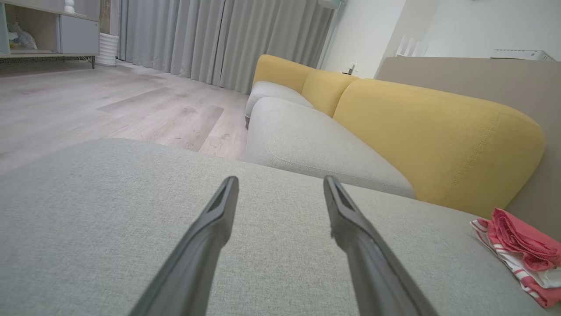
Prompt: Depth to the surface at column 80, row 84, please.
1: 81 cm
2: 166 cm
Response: 2: 166 cm

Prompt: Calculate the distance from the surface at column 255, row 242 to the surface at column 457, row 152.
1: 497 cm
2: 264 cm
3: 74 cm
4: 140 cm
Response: 3: 74 cm

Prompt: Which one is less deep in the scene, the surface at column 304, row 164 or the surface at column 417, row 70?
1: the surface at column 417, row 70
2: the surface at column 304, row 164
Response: 2: the surface at column 304, row 164

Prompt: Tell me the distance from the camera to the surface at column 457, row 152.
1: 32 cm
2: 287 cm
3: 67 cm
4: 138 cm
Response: 3: 67 cm

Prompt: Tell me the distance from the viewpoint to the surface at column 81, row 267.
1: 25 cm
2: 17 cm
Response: 2: 17 cm

